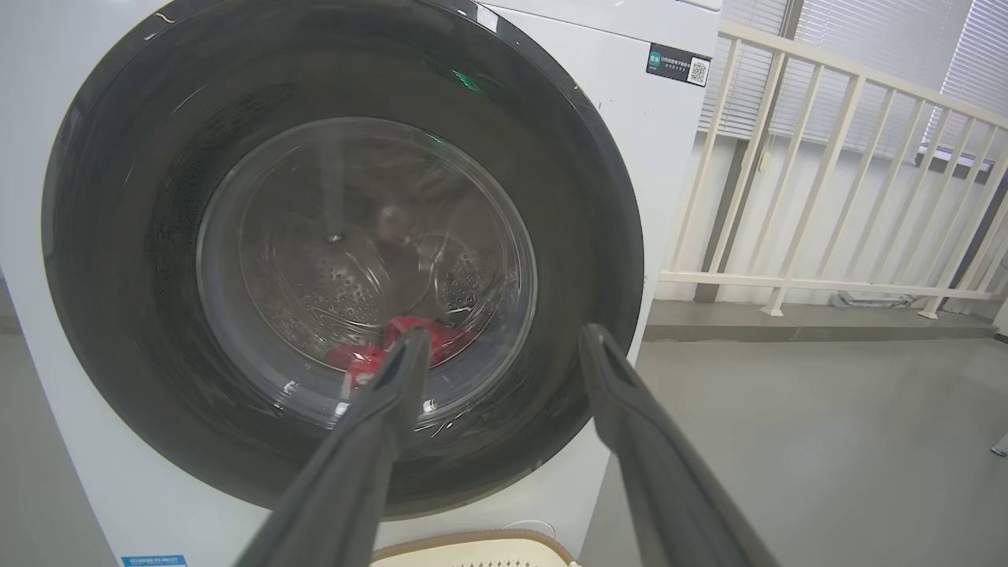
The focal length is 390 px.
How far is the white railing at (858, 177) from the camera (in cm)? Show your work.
Real size ≈ 84.9 cm
Endpoints: (831, 290), (884, 72)
Size in the image = √((884 − 831)² + (290 − 72)²) = 224 px
Distance from the camera = focal length × real size ÷ size in the image = 390 × 84.9 ÷ 224 = 147.8 cm
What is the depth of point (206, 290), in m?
0.330
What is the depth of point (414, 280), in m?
0.430
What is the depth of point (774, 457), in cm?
86.1
